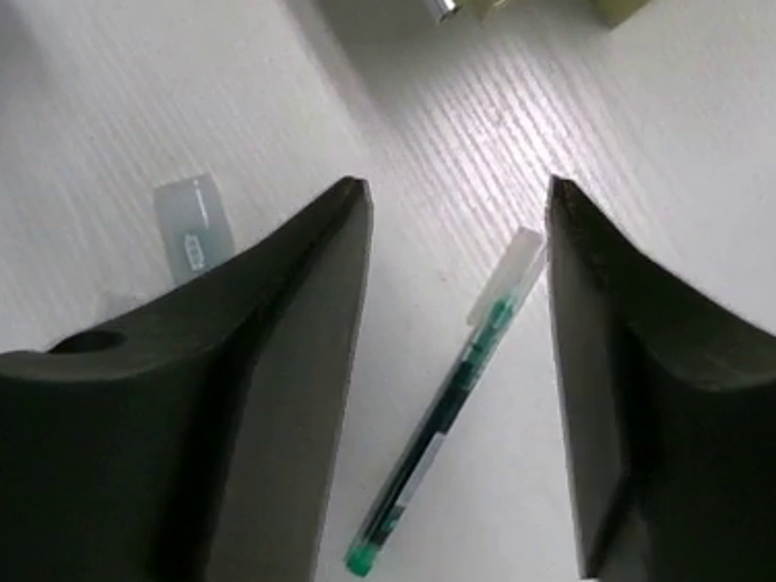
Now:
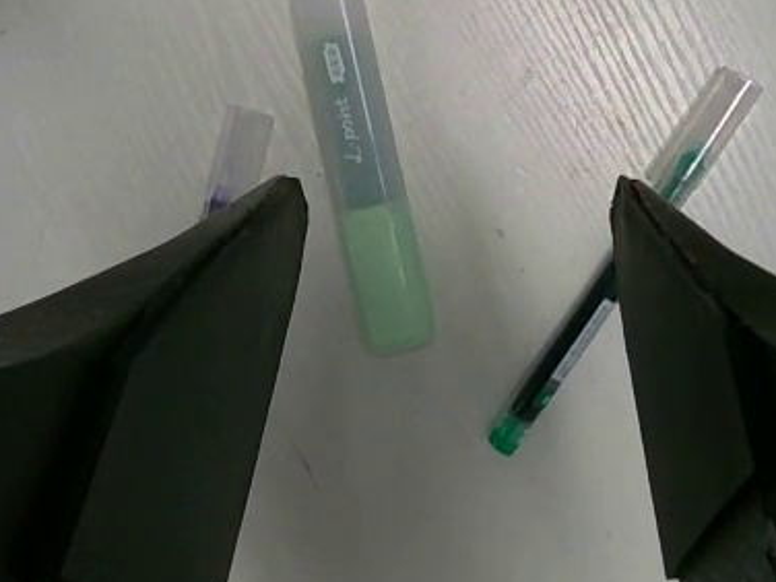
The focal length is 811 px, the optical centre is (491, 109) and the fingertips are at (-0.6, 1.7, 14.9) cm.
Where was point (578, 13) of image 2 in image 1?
[403, 189]
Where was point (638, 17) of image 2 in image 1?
[453, 189]
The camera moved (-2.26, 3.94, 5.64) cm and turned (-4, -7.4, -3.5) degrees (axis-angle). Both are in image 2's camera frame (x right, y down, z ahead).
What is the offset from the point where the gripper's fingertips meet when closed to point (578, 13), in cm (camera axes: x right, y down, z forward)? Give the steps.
In image 1: (403, 189)
Lens distortion: small
Corrected for the turn = (403, 189) rotated by (4, 7.4, 3.5) degrees = (505, 130)
Disparity in y = 130 - 13 = 117 px
Pixels from centre = 130 - 109 = 21 px
Depth = (focal length * move down - pixels from centre * move ahead) / disparity = (811 * 3.94 - 21 * 5.64) / 117 = (3195.34 - 118.44) / 117 = 3076.9 / 117 = 26.3 cm
Right of the camera = (x - centre x) * depth / focal length = (578 - 491) * 26.3 / 811 = 2.8 cm
Down from the camera = (y - centre y) * depth / focal length = (13 - 109) * 26.3 / 811 = -3.1 cm
Offset = (right, down, depth) - fingertips = (2.8, -3.1, 26.3) - (-0.6, 1.7, 14.9) = (3.4, -4.8, 11.4) cm
Between the fingers? no
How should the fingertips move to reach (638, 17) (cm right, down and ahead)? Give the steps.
In image 1: (453, 189)
Lens distortion: small
Corrected for the turn = (453, 189) rotated by (4, 7.4, 3.5) degrees = (555, 133)
Disparity in y = 133 - 17 = 116 px
Pixels from centre = 133 - 109 = 24 px
Depth = (focal length * move down - pixels from centre * move ahead) / disparity = (811 * 3.94 - 24 * 5.64) / 116 = (3195.34 - 135.36) / 116 = 3059.98 / 116 = 26.4 cm
Right of the camera = (x - centre x) * depth / focal length = (638 - 491) * 26.4 / 811 = 4.8 cm
Down from the camera = (y - centre y) * depth / focal length = (17 - 109) * 26.4 / 811 = -3.0 cm
Offset = (right, down, depth) - fingertips = (4.8, -3.0, 26.4) - (-0.6, 1.7, 14.9) = (5.4, -4.7, 11.5) cm
Between the fingers? no
